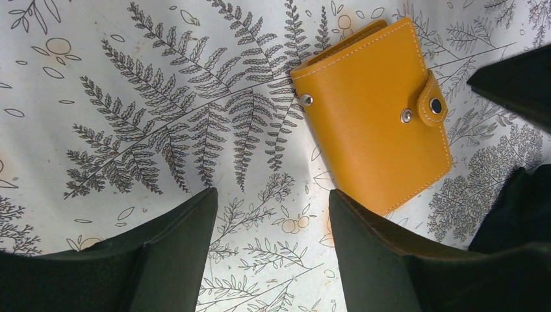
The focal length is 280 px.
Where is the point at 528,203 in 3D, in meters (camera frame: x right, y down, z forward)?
(0.238, 0.042, 0.262)

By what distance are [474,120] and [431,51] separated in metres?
0.075

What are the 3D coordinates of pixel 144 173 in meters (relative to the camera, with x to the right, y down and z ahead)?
(-0.065, 0.007, 0.136)

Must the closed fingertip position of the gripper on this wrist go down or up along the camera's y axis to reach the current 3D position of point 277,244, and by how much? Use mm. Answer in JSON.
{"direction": "down", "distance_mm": 35}

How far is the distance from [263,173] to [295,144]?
0.026m

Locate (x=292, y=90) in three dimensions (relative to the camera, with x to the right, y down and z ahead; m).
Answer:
(0.008, -0.038, 0.156)

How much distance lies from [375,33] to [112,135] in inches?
5.63

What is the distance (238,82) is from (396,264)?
0.366 feet

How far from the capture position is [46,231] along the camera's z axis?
125mm

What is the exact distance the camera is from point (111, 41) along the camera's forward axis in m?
0.119

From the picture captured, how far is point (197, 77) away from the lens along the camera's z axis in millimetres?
136

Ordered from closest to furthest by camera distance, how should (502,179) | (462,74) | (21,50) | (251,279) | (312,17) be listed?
(21,50) → (312,17) → (251,279) → (462,74) → (502,179)

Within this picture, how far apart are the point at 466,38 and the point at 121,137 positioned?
0.767 ft

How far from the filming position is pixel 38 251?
0.126 meters

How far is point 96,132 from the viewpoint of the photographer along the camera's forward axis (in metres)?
0.124

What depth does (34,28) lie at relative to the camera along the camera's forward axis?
0.109 m

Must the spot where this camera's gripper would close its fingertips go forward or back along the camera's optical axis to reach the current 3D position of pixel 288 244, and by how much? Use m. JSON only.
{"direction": "forward", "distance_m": 0.029}

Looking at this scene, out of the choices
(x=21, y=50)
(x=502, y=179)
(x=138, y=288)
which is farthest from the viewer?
(x=502, y=179)

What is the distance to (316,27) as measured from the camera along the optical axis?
154 mm

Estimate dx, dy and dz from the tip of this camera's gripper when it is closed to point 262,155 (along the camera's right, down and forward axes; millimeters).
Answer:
(-6, -21, 9)

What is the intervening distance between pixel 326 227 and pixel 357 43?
4.51 inches

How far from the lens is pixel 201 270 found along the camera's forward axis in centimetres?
12.1

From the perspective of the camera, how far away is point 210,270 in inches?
6.35

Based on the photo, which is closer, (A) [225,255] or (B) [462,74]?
(A) [225,255]

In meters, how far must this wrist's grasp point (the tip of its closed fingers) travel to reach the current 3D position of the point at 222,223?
0.035

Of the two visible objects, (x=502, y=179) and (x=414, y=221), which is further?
(x=502, y=179)

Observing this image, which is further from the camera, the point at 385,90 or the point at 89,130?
the point at 385,90
